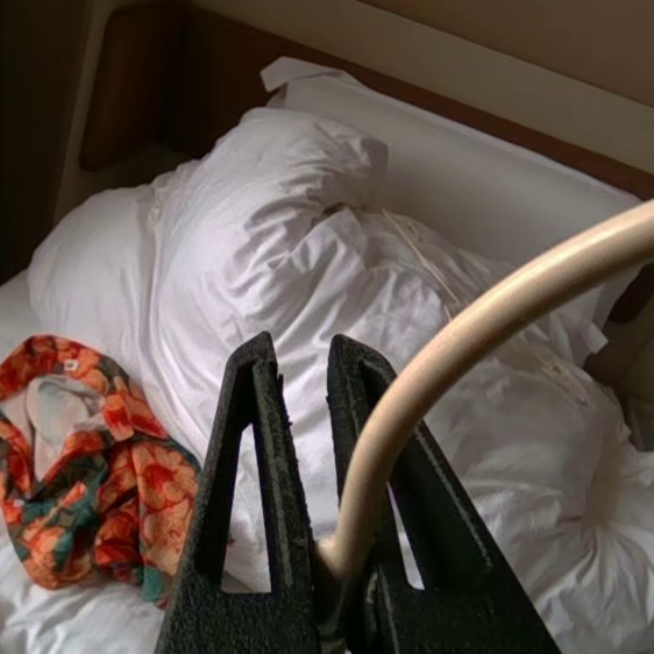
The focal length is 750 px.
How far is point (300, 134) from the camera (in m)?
1.020
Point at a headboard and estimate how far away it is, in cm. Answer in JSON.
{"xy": [177, 86], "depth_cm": 152.4}
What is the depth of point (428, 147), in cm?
123.0
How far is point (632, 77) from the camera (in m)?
1.382
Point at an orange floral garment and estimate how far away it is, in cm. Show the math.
Location: (93, 514)
Edges: (10, 537), (158, 423)
Apparent size = √((158 - 10)² + (537 - 423)²) = 187 px
Real size ≈ 22.4 cm
Distance from the camera = focal length × real size / apparent size = 750 × 22.4 / 187 = 89.8 cm
